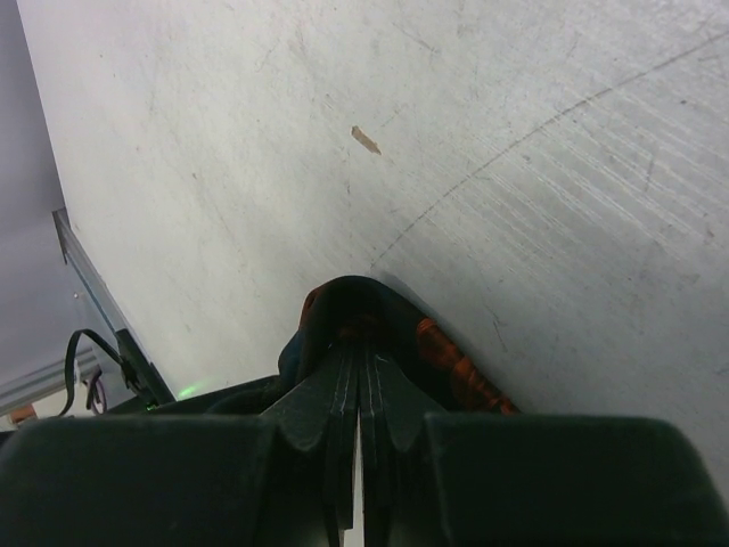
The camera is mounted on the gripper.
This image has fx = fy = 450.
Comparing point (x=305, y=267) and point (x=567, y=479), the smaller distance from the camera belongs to point (x=567, y=479).
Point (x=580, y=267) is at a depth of 9.3 cm.
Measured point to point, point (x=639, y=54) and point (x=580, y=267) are 4.0 cm apart.
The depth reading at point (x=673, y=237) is 7.9 cm.
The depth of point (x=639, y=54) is 7.4 cm.
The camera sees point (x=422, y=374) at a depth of 13.4 cm.
